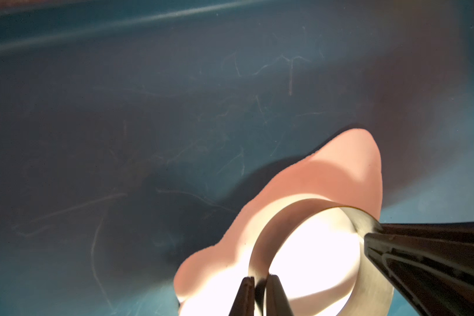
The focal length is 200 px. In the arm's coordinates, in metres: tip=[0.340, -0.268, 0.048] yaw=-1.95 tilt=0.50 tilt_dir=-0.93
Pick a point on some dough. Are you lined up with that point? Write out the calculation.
Dough: at (316, 261)
Spot straight below the gripper: (252, 265)
Offset right in the image ≈ 0.046 m
Offset up in the image ≈ -0.007 m (measured parallel to the ground, though from here the point appears above the landing spot)
Image right, in the arm's axes = (cos(yaw), sin(yaw)) = (cos(-1.95), sin(-1.95)) = (-0.370, -0.929)
Image up, in the arm's axes = (-sin(yaw), cos(yaw)) = (0.929, -0.370)
Move = offset right * image right + offset up * image up = 0.046 * (-0.370, -0.929) + (-0.007) * (0.929, -0.370) = (-0.024, -0.040) m
Target = tip + move = (0.340, -0.268) + (-0.024, -0.040) = (0.316, -0.308) m
Distance to move = sqrt((-0.024)^2 + (-0.040)^2) = 0.047 m
Lined up (within 0.02 m)? 0.047 >= 0.02, so no
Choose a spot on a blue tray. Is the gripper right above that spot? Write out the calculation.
Blue tray: at (135, 100)
Spot straight below the gripper: (252, 265)
Offset right in the image ≈ -0.059 m
Offset up in the image ≈ 0.086 m
Image right, in the arm's axes = (cos(yaw), sin(yaw)) = (cos(-1.95), sin(-1.95)) = (-0.370, -0.929)
Image up, in the arm's axes = (-sin(yaw), cos(yaw)) = (0.929, -0.370)
Move = offset right * image right + offset up * image up = -0.059 * (-0.370, -0.929) + 0.086 * (0.929, -0.370) = (0.102, 0.023) m
Target = tip + move = (0.340, -0.268) + (0.102, 0.023) = (0.442, -0.245) m
Distance to move = sqrt(0.102^2 + 0.023^2) = 0.105 m
Lined up (within 0.02 m)? 0.105 >= 0.02, so no
